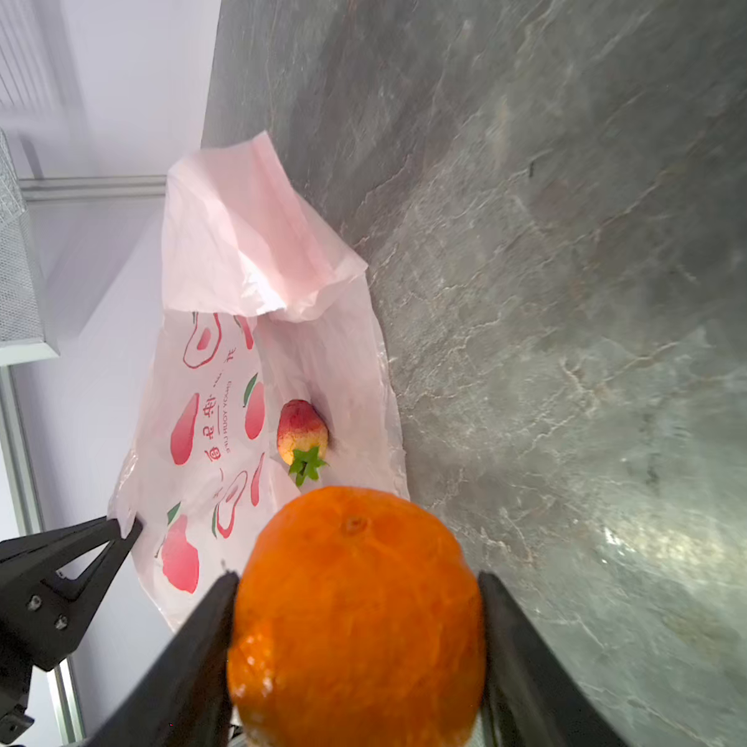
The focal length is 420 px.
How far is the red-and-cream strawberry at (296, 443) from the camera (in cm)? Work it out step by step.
Real size ≈ 5.0 cm
Endpoints: (277, 443), (328, 443)
Apparent size = 328 - 277 = 51 px
Depth = focal length × real size / apparent size = 420 × 5.0 / 51 = 41.2 cm
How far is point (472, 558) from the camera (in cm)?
25.1
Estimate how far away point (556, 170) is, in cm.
15.7
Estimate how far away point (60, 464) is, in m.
0.73
